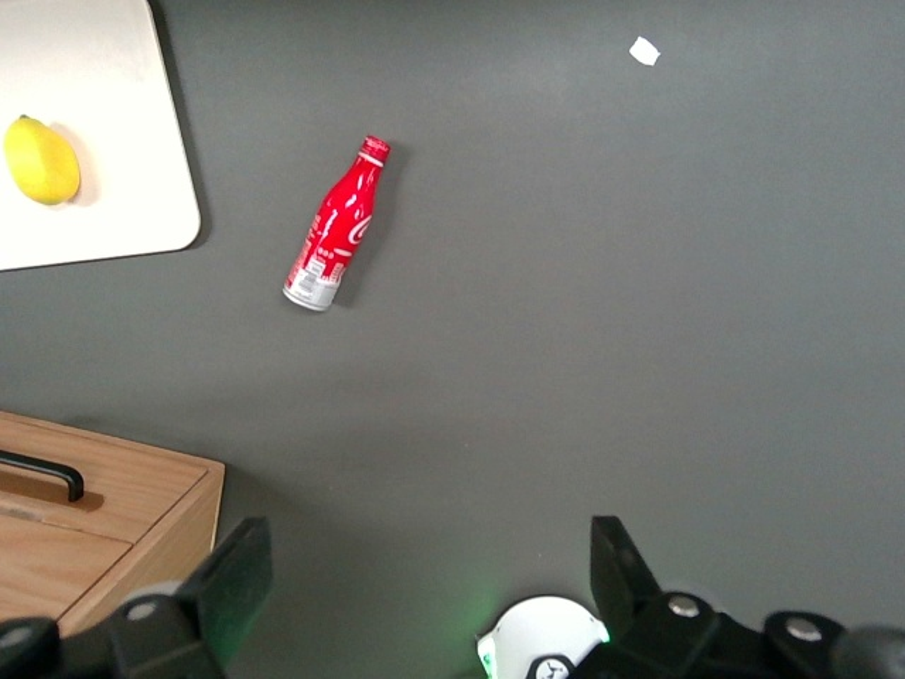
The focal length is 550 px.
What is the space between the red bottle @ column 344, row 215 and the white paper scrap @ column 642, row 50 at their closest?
approximately 26.2 centimetres
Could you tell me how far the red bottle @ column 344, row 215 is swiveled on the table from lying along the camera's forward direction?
approximately 24 deg
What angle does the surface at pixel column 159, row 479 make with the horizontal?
approximately 84 deg
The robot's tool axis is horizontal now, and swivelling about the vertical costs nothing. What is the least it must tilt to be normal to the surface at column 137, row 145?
approximately 90 deg
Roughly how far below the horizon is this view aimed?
approximately 75 deg
